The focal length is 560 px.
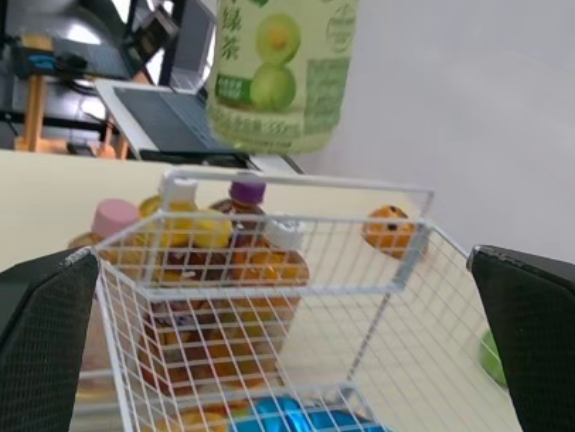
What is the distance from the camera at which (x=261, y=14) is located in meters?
0.201

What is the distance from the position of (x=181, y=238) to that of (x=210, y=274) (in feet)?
0.118

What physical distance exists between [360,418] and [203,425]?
0.324ft

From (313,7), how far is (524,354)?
0.496 ft

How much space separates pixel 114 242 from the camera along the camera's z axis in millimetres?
288

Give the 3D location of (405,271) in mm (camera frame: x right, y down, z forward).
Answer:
(81, 39, 392)

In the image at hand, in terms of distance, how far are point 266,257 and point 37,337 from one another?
345 mm

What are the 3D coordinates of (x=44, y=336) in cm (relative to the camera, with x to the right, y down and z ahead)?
(-3.3, 1.6, 7.3)

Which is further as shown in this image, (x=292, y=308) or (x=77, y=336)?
(x=292, y=308)

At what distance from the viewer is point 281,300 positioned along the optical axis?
42.2 cm

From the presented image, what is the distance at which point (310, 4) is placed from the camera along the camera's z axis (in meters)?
0.200

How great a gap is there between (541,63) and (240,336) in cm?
68.3

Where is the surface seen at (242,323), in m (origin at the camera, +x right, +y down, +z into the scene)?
(-0.033, 0.080, 0.409)

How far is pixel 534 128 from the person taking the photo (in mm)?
864

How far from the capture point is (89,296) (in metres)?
0.095

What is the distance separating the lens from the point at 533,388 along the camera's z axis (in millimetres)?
86

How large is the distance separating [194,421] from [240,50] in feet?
0.703

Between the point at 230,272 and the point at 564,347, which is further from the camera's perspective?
the point at 230,272

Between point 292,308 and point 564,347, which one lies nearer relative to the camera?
point 564,347

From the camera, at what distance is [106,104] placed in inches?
47.98

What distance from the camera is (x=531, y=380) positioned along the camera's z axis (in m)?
0.086
